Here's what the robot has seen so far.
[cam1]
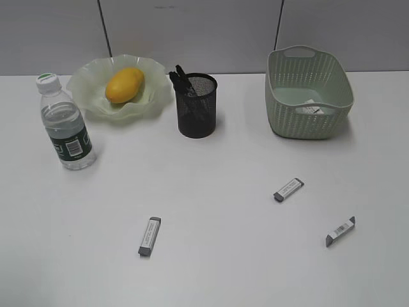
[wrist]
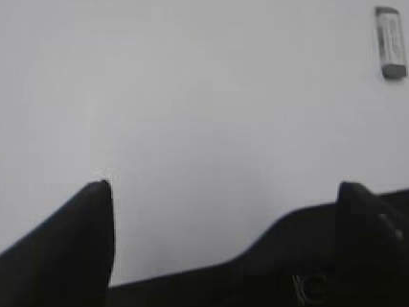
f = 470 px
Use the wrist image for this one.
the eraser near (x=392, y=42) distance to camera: 362 mm
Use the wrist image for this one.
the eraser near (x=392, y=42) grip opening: 19 mm
